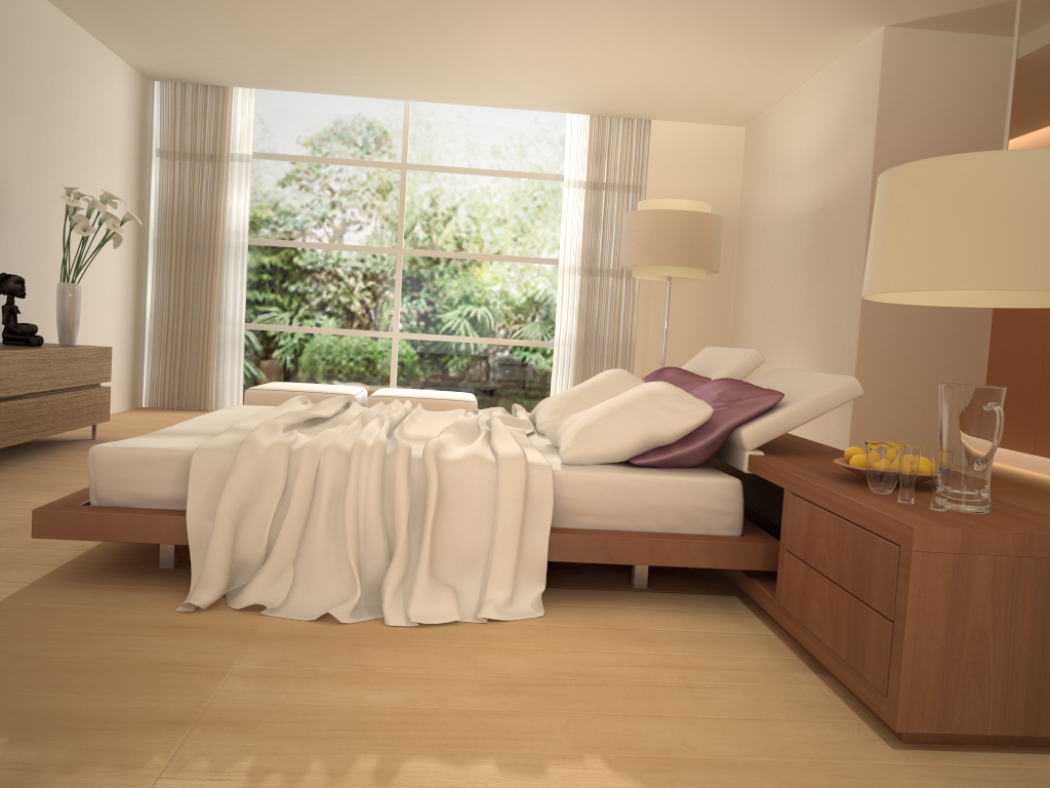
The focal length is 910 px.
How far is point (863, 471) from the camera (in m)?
2.784
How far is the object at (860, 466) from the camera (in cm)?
282.4
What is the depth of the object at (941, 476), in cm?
233.9
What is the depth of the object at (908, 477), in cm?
242.5
